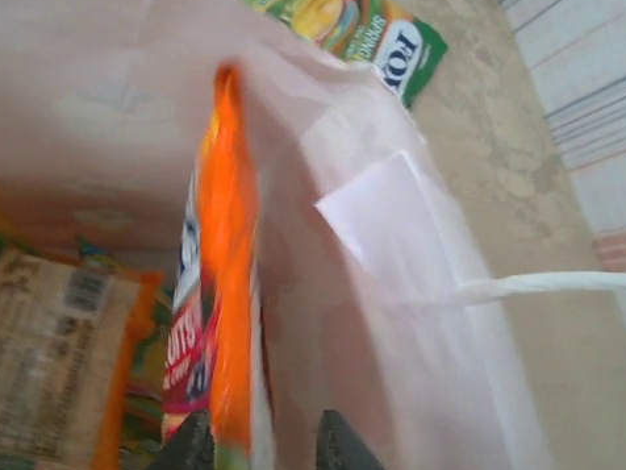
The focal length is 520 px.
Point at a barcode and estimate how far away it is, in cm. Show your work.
Position in the image: (86, 287)
Endpoints: (80, 309), (90, 271)
Apparent size = √((90 − 80)² + (309 − 271)²) = 39 px
Real size ≈ 1.7 cm
Depth = focal length × real size / apparent size = 520 × 1.7 / 39 = 22.7 cm
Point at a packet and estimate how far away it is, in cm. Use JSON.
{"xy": [21, 399], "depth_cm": 20.1}
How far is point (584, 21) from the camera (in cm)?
43.1
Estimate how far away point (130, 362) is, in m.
0.228
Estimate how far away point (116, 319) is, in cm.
22.5
